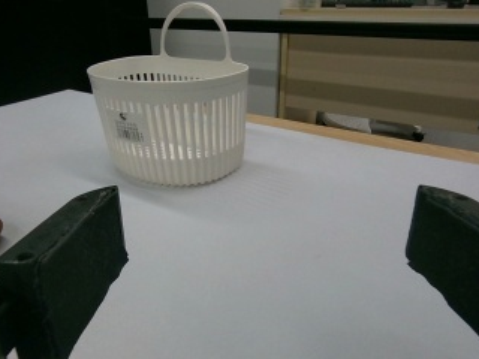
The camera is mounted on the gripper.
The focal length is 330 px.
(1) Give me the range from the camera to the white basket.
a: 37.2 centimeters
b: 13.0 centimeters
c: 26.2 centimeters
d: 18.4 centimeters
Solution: c
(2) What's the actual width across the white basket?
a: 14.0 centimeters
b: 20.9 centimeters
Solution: a
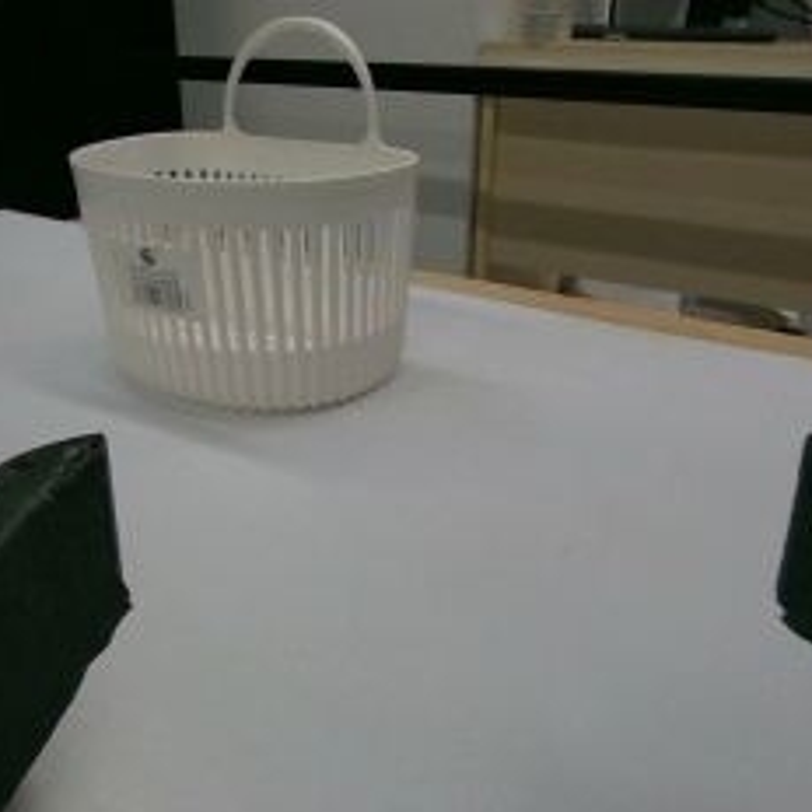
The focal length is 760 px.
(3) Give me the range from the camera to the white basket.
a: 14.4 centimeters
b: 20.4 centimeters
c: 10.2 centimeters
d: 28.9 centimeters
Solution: d
